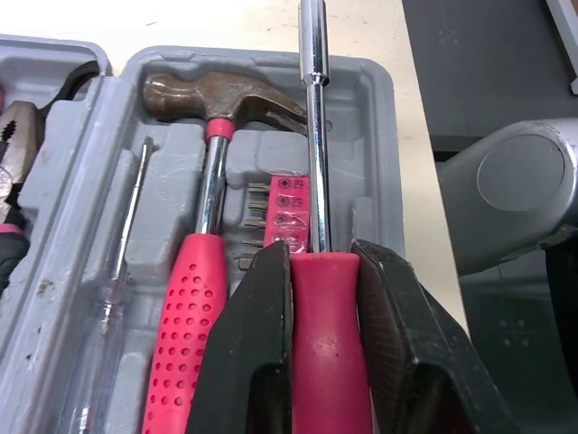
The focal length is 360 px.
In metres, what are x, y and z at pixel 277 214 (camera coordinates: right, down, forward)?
(-0.004, -0.001, 0.132)

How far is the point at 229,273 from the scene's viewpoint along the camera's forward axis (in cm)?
13.1

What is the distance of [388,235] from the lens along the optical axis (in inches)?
5.09

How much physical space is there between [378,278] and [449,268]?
0.083 meters

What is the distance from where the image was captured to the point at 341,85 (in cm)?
16.3

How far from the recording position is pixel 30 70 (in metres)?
0.164

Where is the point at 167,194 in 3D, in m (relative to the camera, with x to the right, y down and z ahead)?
(-0.047, -0.009, 0.136)

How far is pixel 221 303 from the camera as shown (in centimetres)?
12.1

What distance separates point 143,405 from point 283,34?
0.183m

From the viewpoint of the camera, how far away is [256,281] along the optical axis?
77mm

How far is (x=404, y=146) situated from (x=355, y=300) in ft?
0.337

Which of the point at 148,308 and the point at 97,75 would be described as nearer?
the point at 148,308

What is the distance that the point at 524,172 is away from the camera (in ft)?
0.755

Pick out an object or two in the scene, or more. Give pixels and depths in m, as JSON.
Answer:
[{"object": "pink screwdriver", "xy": [313, 135], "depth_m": 0.109}, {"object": "tool case", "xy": [385, 135], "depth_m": 0.147}, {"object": "hammer", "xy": [211, 208], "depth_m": 0.136}]

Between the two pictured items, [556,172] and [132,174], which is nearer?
[132,174]

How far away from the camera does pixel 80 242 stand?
123 mm

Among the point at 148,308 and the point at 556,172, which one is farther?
the point at 556,172
